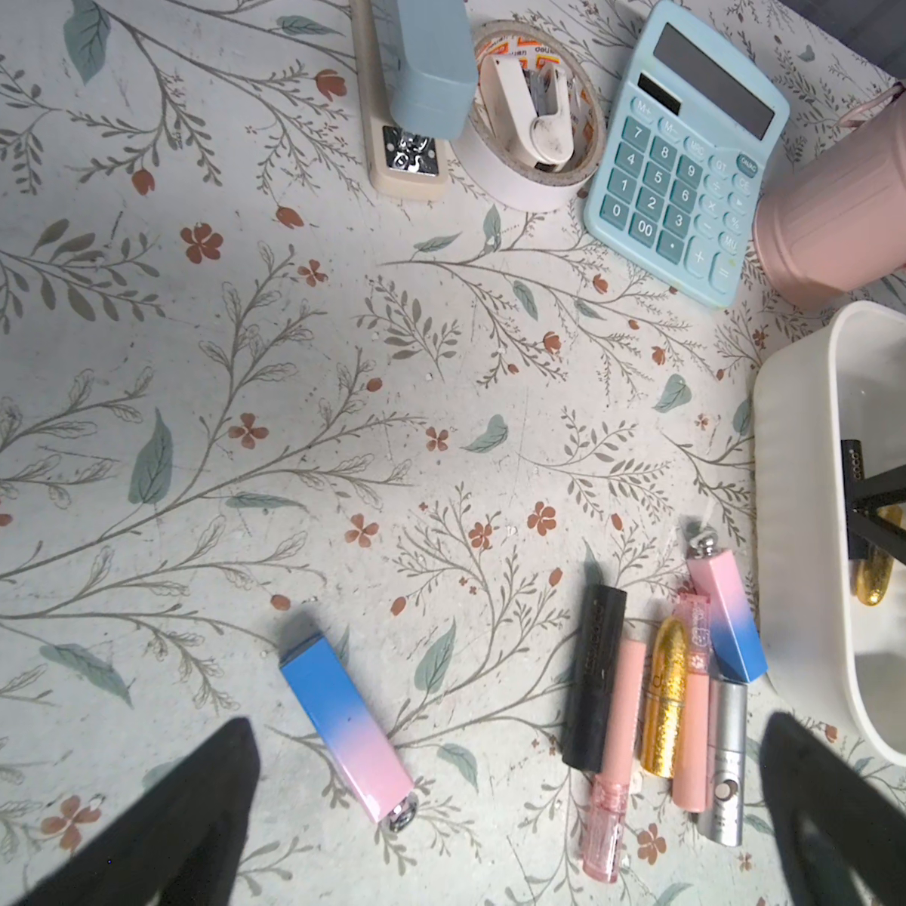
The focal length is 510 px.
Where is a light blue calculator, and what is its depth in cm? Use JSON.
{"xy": [698, 118], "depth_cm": 33.0}
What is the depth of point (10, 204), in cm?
19.2
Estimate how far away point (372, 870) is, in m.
0.209
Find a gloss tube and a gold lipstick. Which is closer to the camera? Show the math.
Gloss tube: at (362, 750), depth ≈ 19.6 cm
Gold lipstick: at (668, 662), depth ≈ 26.9 cm
Compare the depths: 19.6 < 26.9
Answer: gloss tube
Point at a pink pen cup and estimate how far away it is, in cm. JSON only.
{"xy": [870, 212], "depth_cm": 30.8}
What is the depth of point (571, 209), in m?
0.306
